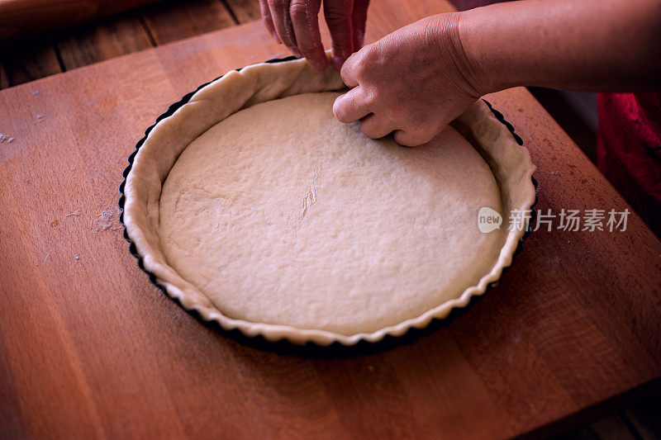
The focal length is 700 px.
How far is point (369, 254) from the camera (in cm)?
45.9
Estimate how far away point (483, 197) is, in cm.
48.8
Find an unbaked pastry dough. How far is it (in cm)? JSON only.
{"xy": [318, 212], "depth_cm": 48.2}
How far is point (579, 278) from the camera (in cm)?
46.8
